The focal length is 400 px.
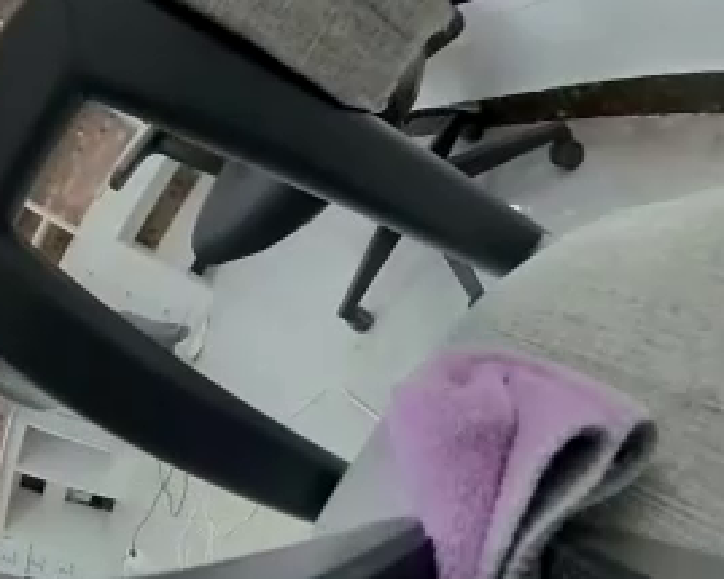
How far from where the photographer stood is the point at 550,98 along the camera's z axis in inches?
32.25

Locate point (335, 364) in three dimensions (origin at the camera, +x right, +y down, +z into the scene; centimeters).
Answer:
(-7.4, 19.5, 107.7)

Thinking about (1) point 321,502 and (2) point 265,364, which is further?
(2) point 265,364

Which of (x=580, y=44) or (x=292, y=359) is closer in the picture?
(x=580, y=44)

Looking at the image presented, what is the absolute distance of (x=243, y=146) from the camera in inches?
5.64

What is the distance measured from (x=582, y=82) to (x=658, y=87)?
0.539 feet

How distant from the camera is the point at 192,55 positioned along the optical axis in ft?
0.408

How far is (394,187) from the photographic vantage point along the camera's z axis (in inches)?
6.49

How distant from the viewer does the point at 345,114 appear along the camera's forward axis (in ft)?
0.485

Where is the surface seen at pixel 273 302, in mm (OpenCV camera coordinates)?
(-337, 49, 1587)

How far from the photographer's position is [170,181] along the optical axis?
2.613m

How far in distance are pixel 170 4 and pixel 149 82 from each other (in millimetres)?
25

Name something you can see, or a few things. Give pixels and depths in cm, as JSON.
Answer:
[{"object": "folded purple cloth", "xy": [491, 510], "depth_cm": 8.4}]

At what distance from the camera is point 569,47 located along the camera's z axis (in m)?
0.668

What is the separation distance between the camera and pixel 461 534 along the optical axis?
0.274ft

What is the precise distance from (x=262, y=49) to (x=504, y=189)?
0.840 m

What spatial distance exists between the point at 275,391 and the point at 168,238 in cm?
180.6

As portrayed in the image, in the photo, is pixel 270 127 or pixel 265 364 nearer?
pixel 270 127
